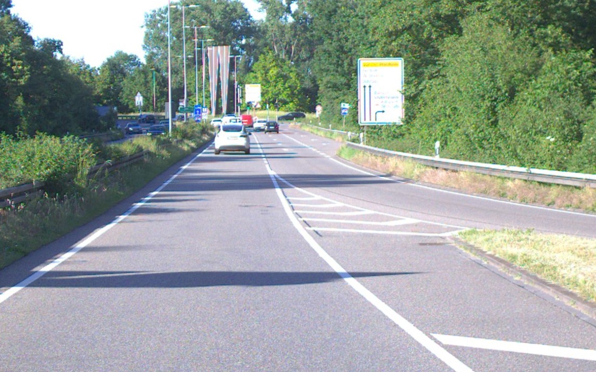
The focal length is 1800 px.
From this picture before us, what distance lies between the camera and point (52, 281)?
779 inches

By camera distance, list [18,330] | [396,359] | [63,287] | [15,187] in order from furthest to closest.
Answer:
[15,187], [63,287], [18,330], [396,359]

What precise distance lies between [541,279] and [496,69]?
45.3 meters

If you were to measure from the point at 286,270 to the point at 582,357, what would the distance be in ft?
28.7

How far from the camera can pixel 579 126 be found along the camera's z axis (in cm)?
5851

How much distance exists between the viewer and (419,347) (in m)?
13.7

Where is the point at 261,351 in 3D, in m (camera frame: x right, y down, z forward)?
(-0.27, 1.23, 13.46)

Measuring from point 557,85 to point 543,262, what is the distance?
40.0 meters

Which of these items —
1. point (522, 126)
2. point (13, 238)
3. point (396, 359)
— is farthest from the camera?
point (522, 126)

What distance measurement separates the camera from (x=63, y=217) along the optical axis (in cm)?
2956

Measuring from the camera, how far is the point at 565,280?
19.4 m

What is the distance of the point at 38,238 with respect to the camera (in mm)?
26035

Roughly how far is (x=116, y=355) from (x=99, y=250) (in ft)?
39.2

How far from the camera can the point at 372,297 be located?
18017 mm

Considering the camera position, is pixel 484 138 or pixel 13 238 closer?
pixel 13 238

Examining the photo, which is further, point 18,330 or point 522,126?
point 522,126

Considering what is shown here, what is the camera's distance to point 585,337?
47.8ft

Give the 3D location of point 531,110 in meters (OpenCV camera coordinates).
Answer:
(8.20, -2.65, 63.58)

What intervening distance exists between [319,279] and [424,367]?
7.80 metres

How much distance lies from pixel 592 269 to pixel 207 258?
17.5 feet

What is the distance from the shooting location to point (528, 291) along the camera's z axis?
61.9ft

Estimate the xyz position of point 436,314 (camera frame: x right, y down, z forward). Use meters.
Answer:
(1.25, 1.16, 16.27)
